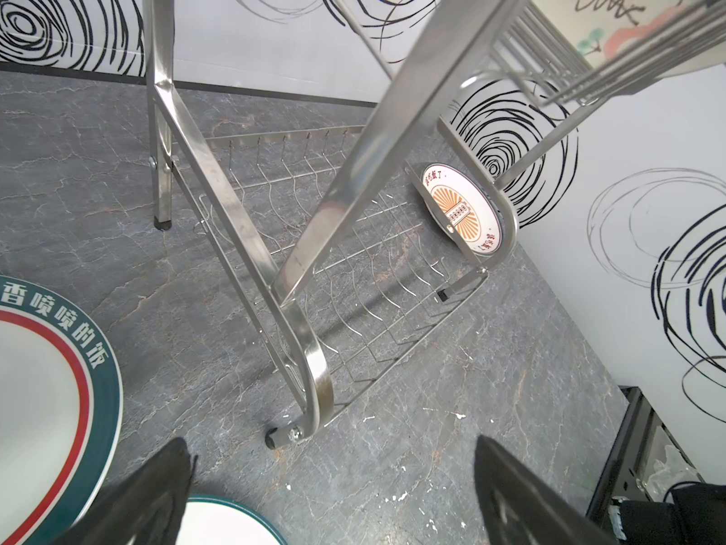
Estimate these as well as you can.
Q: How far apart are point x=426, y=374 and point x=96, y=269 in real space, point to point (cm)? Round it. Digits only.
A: 37
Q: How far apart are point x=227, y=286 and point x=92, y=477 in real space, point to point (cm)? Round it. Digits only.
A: 17
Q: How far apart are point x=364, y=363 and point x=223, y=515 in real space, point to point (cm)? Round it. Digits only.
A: 19
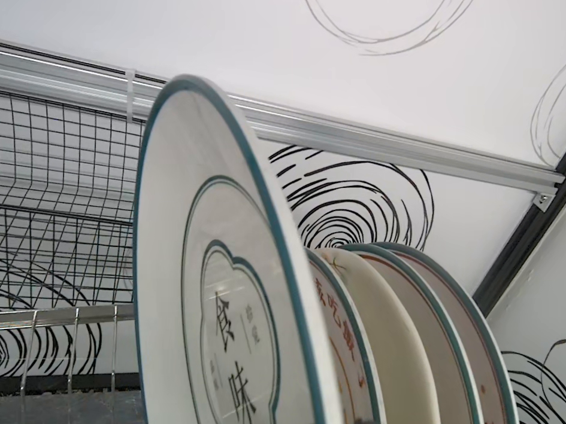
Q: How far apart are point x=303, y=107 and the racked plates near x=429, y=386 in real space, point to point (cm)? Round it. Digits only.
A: 35
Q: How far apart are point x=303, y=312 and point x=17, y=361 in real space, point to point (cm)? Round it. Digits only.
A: 67
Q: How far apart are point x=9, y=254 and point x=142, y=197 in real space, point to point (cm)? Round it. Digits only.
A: 43
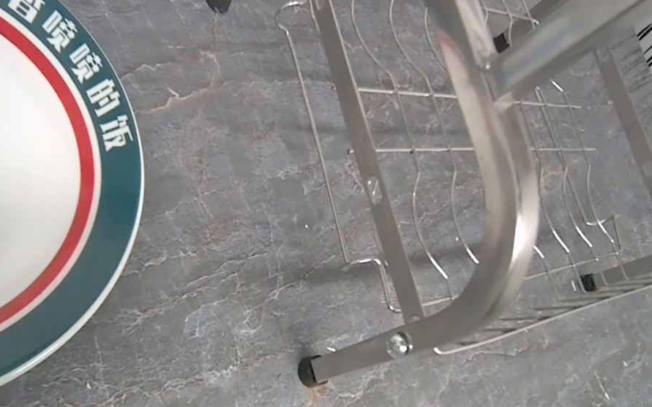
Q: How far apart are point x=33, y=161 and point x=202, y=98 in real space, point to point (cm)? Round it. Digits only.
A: 11
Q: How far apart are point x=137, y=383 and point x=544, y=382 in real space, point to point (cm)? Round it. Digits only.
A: 31
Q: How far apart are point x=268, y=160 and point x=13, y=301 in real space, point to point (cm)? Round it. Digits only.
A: 16
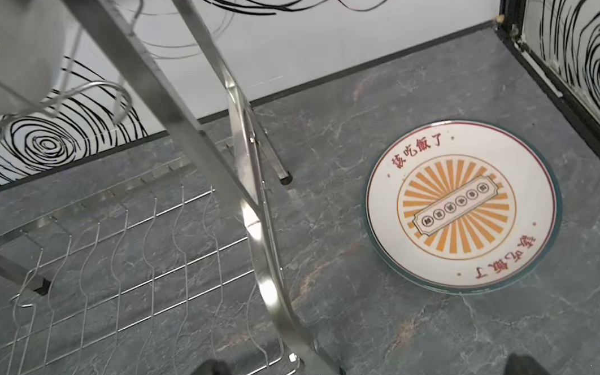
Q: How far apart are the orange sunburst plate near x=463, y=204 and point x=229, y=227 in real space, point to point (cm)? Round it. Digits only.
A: 28
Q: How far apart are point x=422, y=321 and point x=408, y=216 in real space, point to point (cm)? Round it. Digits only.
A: 10
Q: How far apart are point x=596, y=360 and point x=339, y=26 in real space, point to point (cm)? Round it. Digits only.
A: 49
